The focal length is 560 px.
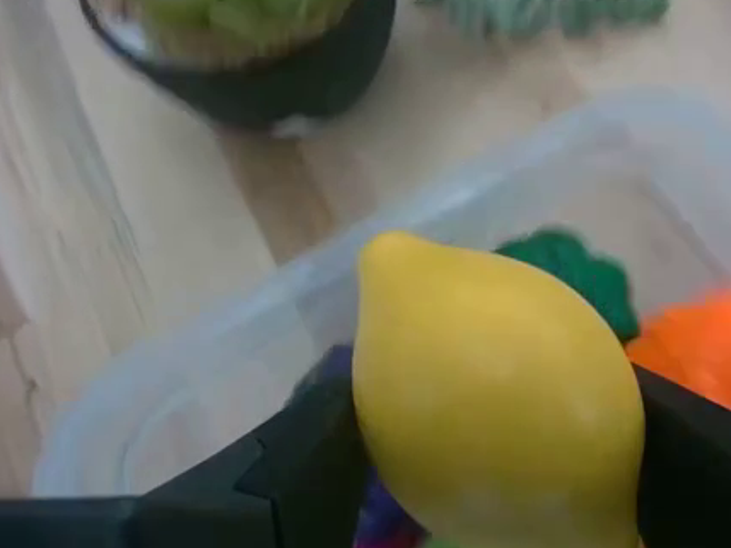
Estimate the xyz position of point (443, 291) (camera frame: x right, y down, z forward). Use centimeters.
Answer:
(1.1, 0.3, 8.0)

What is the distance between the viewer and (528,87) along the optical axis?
0.676 feet

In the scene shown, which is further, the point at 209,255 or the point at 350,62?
the point at 209,255

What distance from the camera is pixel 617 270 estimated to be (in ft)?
0.41

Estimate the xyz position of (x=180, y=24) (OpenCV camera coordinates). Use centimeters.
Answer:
(-4.8, -6.5, 15.2)

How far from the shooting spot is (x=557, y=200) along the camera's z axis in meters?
0.19

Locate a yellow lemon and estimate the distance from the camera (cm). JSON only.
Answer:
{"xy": [502, 400], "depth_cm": 6.9}

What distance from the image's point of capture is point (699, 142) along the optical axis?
0.18 meters

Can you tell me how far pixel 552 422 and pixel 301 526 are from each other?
0.110 ft

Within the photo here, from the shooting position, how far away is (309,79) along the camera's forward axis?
0.573 feet

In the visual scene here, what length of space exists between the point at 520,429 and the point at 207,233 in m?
0.17

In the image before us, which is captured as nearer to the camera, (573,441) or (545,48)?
(573,441)

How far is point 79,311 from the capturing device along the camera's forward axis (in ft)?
0.71

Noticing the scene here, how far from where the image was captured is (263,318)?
20.0 centimetres

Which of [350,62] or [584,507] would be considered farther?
[350,62]

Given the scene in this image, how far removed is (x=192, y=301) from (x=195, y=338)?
0.046ft

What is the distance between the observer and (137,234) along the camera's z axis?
0.730 ft

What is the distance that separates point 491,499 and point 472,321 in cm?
2.4
